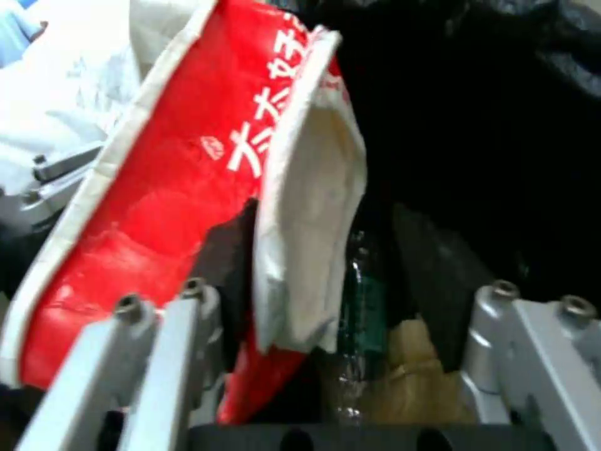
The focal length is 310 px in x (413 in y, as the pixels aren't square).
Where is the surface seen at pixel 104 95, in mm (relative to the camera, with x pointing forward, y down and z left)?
(478, -155, 312)

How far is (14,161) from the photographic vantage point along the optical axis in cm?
47.1

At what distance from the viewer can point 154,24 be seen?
469mm

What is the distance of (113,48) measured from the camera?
43.7cm

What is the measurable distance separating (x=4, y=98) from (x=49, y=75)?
66 millimetres

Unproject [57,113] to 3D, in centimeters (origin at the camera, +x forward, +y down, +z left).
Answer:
(49.4, -13.8, 40.0)

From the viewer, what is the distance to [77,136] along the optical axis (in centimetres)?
50.0

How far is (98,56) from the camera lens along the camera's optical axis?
1.488ft

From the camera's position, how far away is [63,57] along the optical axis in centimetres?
49.4

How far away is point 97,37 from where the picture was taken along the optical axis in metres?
0.448

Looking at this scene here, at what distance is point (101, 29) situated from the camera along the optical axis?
0.447 m

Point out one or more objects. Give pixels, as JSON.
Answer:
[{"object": "green label", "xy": [366, 300]}, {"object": "wrapper", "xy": [188, 188]}]

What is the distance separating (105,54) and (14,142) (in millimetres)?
187
